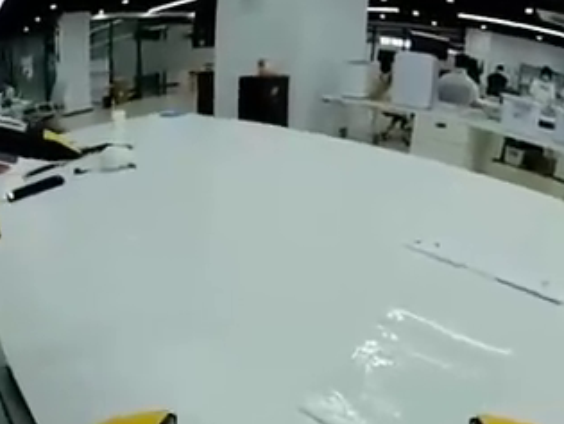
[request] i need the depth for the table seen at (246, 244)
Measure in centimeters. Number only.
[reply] 61.0
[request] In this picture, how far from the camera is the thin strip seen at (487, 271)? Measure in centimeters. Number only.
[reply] 54.3
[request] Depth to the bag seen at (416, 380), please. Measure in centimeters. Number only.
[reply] 34.4
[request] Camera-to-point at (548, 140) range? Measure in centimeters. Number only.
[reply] 198.9
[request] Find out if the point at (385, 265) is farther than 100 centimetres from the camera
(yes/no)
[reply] no
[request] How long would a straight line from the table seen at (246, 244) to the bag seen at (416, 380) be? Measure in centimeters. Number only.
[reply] 35.1
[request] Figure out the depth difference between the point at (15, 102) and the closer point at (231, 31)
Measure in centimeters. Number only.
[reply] 109.4
